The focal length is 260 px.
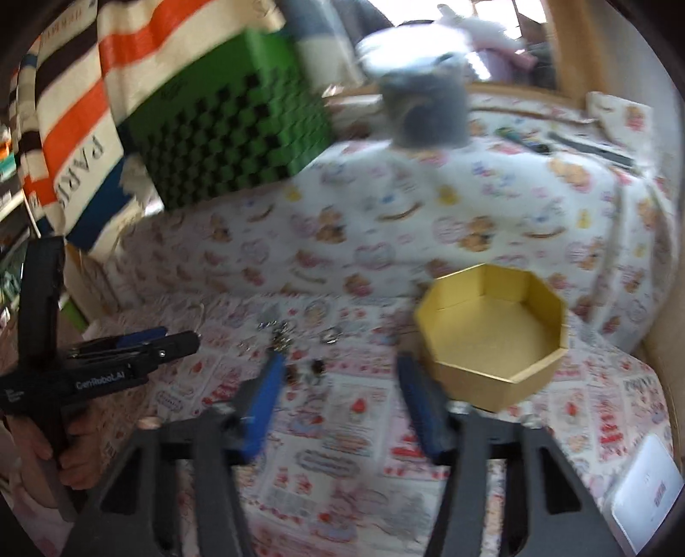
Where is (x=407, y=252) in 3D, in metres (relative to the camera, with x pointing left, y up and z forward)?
(-0.059, 0.033, 0.227)

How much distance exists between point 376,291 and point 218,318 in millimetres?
187

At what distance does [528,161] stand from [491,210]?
52 millimetres

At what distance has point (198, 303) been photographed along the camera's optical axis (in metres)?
0.332

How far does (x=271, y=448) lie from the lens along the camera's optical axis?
16.2 centimetres

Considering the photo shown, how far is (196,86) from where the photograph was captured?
0.136m

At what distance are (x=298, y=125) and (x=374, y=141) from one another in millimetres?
82

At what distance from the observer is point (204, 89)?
138 mm

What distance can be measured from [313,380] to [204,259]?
0.698 feet

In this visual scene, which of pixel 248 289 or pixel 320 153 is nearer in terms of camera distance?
pixel 320 153

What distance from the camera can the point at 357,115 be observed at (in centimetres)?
24.7

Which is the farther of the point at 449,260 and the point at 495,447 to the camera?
the point at 449,260

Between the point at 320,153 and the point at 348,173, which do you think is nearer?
the point at 348,173

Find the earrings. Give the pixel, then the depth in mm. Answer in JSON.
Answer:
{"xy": [317, 366], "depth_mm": 216}

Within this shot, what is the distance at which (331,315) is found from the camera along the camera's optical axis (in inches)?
10.32

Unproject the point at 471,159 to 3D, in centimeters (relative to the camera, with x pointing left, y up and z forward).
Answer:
(-9.5, 9.4, 15.7)

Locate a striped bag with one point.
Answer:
[73,129]

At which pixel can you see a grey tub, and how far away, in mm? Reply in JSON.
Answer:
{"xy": [422, 103], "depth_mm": 153}

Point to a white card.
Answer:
[647,484]

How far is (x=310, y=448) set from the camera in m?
0.158

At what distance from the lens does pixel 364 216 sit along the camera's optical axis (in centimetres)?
21.5
